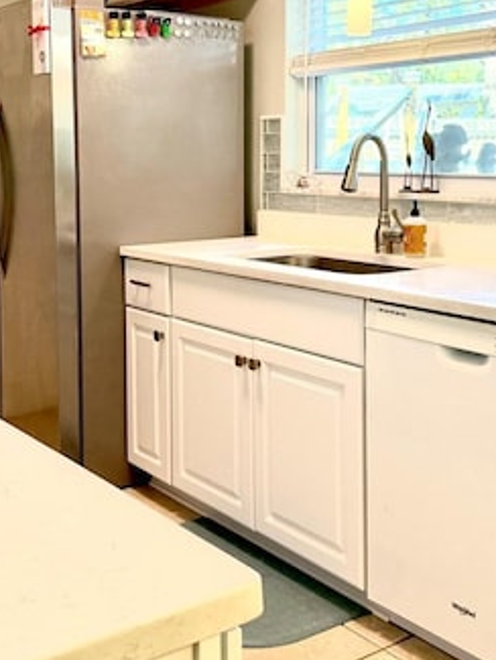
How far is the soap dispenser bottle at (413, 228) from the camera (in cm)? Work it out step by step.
Edge pixels: (415, 200), (415, 256)
True span ~ 17.3 cm
Span in the image = 256 - 200 = 56 px
Focal length ~ 890 px
Depth = focal length * true span / span in the image = 890 * 17.3 / 56 = 274.9 cm
